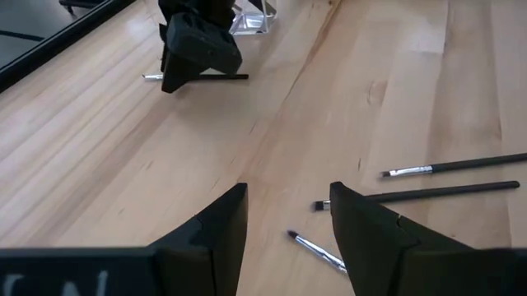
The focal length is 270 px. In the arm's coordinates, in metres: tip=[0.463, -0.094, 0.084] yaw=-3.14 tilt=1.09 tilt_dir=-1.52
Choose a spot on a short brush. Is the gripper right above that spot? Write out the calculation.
Short brush: pixel (317, 252)
Where the gripper would land: (294, 268)
Gap right in the image ≈ 0.016 m
Gap up in the image ≈ 0.009 m
Image right, in the arm's axes = (cos(yaw), sin(yaw)) = (cos(-3.14), sin(-3.14)) = (-1.000, -0.002)
Image up, in the arm's axes = (-sin(yaw), cos(yaw)) = (0.002, -1.000)
Move = gap right × image right + gap up × image up = 0.016 × (-1.000, -0.002) + 0.009 × (0.002, -1.000) = (-0.016, -0.009) m
New position = tip + move = (0.463, -0.094) + (-0.016, -0.009) = (0.447, -0.103) m
Length of the move = √((-0.016)² + (-0.009)²) = 0.018 m
Lined up (within 0.02 m)? 0.018 < 0.02, so yes
